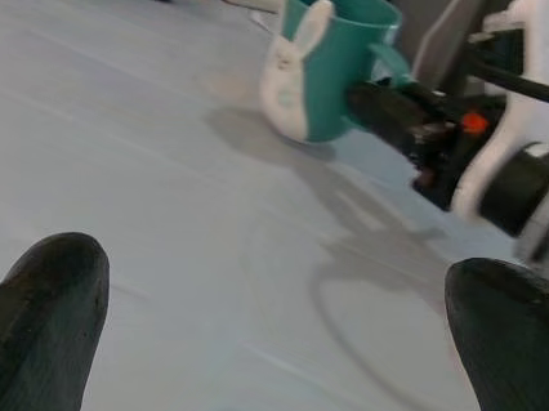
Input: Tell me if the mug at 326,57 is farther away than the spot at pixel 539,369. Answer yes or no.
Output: yes
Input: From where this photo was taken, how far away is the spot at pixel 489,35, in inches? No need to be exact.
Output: about 10 inches
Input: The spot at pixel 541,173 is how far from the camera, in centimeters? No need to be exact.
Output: about 25 centimeters
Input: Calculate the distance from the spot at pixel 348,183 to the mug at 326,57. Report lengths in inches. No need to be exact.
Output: about 3 inches
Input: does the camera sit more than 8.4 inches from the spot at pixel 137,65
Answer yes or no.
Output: yes
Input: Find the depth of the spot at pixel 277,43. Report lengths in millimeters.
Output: about 366 millimeters
